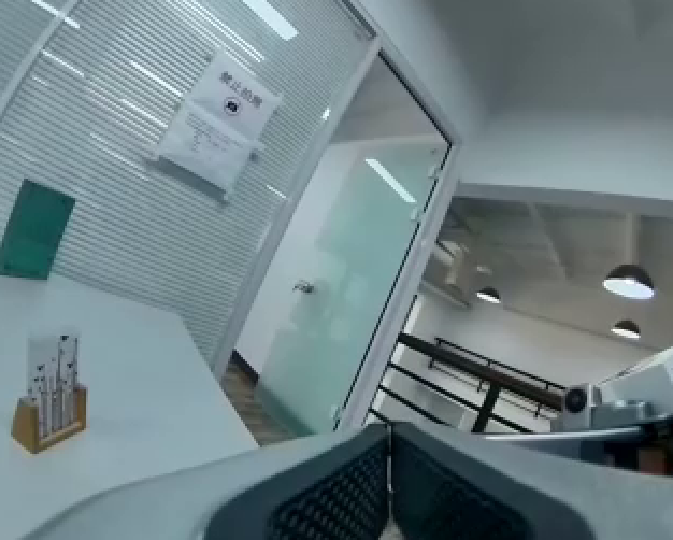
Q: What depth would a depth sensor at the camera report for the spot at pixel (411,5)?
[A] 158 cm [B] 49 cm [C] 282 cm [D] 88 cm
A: A
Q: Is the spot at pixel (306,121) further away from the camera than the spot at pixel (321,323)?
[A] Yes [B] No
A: B
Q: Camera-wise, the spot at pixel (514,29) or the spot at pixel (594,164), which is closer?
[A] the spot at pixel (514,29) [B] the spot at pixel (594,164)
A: B
